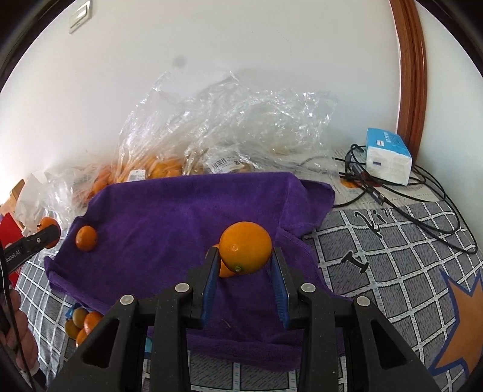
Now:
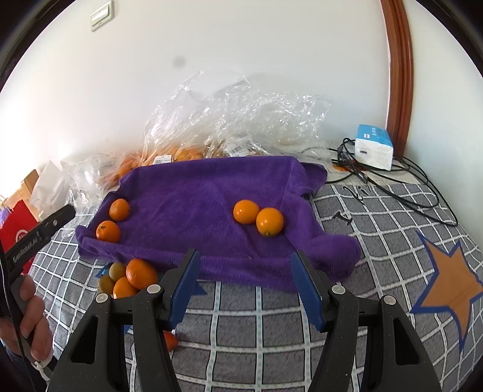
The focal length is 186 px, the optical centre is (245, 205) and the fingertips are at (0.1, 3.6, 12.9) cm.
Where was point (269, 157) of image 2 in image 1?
[260, 175]
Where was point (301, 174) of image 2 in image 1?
[301, 199]
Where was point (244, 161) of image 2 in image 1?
[227, 180]
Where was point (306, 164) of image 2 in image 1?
[307, 182]
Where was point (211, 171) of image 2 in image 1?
[188, 191]
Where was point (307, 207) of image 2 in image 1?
[307, 253]
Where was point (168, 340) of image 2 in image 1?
out of view
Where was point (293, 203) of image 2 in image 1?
[289, 246]
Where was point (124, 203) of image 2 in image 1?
[91, 231]
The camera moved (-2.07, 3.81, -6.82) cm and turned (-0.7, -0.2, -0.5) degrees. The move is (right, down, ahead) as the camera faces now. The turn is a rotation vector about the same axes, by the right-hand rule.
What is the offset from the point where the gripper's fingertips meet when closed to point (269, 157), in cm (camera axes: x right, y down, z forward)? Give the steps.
Same point in image 1: (260, 175)
Lens distortion: small
With the camera's turn undone = (260, 175) rotated by (0.7, 0.2, 0.5) degrees = (261, 173)
Shift in y = 173 − 157 = 16 px
Pixels from centre = 173 − 205 = -32 px
Depth = (focal length × move down − pixels from centre × move ahead) ÷ shift = (186 × 3.81 − (-32) × (-6.82)) ÷ 16 = (708.66 − 218.24) ÷ 16 = 490.42 ÷ 16 = 30.7 cm
Right of the camera ≈ 4.1 cm
Down from the camera ≈ -8.1 cm
From the fingertips = (right, down, depth) − fingertips = (4.1, -8.1, 30.7) − (0.1, 3.6, 12.9) = (4.0, -11.7, 17.8) cm
Between the fingers? no
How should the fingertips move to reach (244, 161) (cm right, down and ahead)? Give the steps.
Same point in image 1: (227, 180)
Lens distortion: small
With the camera's turn undone = (227, 180) rotated by (0.7, 0.2, 0.5) degrees = (228, 178)
Shift in y = 178 − 161 = 17 px
Pixels from centre = 178 − 205 = -27 px
Depth = (focal length × move down − pixels from centre × move ahead) ÷ shift = (186 × 3.81 − (-27) × (-6.82)) ÷ 17 = (708.66 − 184.14) ÷ 17 = 524.52 ÷ 17 = 30.9 cm
Right of the camera ≈ -0.3 cm
Down from the camera ≈ -7.4 cm
From the fingertips = (right, down, depth) − fingertips = (-0.3, -7.4, 30.9) − (0.1, 3.6, 12.9) = (-0.4, -11.0, 18.0) cm
Between the fingers? no
